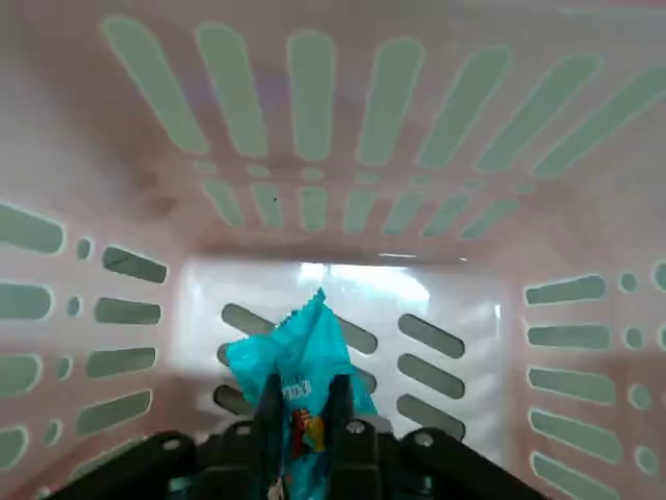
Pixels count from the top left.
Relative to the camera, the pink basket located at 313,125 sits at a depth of 10cm.
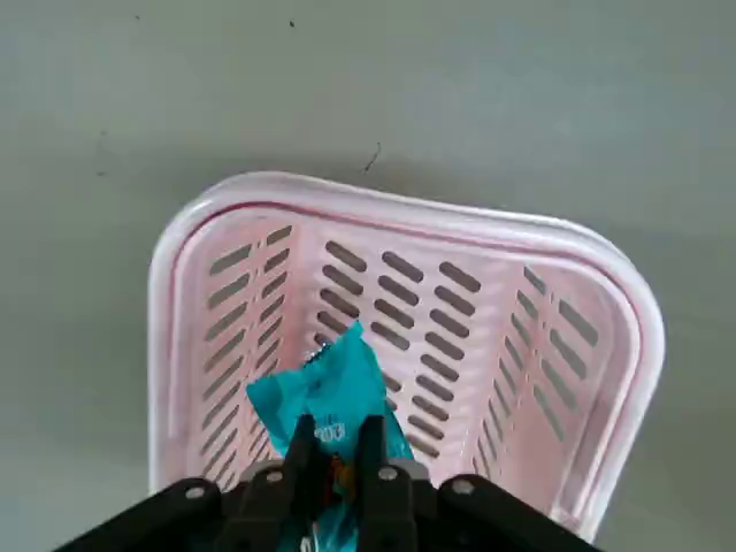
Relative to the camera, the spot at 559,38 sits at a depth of 27cm.
